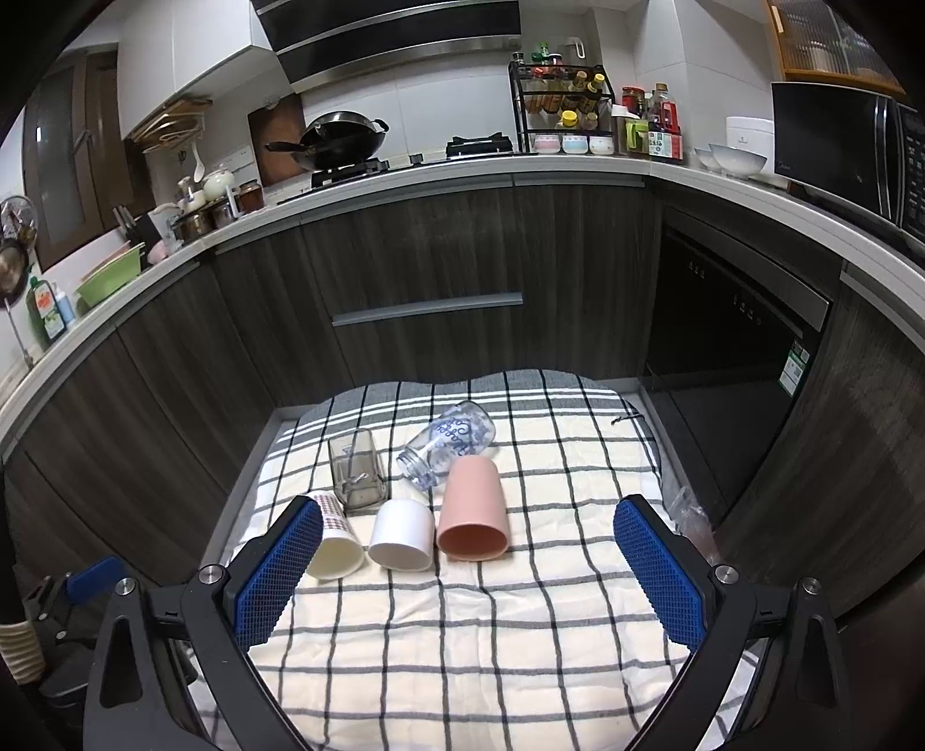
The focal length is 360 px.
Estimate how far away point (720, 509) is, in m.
0.628
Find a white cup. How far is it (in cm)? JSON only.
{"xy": [403, 530], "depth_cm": 33.4}
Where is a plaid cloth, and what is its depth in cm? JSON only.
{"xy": [544, 645], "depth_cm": 27.4}
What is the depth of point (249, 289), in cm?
96.0
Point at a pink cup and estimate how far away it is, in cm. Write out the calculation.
Pixel: (477, 509)
Endpoints: (442, 508), (505, 508)
Size in pixels = 505 - 442 = 63 px
True size: about 6.4 cm
Distance from the camera = focal length * true size / size in pixels = 360 * 6.4 / 63 = 36.6 cm
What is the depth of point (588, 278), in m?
0.940
